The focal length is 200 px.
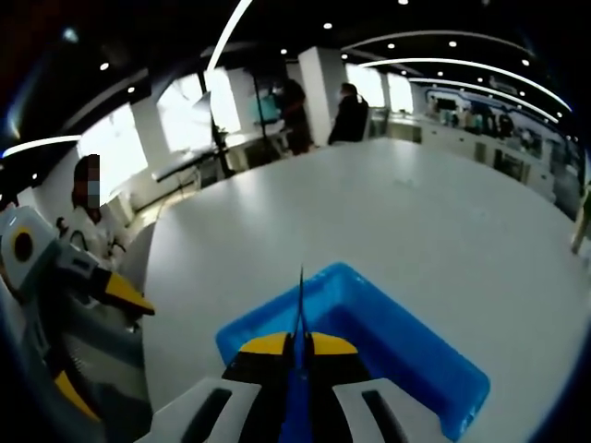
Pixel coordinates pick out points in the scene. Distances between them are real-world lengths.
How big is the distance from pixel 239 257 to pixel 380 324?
21.3 cm

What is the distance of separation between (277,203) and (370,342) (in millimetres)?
329

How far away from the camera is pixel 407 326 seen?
0.113 metres

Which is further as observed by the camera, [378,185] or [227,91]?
[227,91]

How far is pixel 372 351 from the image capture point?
5.46 inches

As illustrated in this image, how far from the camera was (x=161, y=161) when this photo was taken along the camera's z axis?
3018 mm

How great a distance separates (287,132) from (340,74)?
221.9 centimetres

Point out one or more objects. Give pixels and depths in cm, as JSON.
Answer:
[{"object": "container", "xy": [388, 346], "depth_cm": 13.5}]

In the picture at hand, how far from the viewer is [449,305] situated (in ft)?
0.515

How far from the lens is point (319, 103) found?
3.039 metres

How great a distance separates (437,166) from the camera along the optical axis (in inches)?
19.78

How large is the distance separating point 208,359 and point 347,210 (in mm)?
309

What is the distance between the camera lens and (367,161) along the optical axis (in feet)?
1.884

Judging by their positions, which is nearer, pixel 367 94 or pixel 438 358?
pixel 438 358

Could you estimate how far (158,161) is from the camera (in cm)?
298.2

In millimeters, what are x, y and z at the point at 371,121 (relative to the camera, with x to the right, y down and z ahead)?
(630, -982, 1379)

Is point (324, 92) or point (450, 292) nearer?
point (450, 292)

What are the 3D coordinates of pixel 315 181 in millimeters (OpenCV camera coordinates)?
(45, -140, 484)
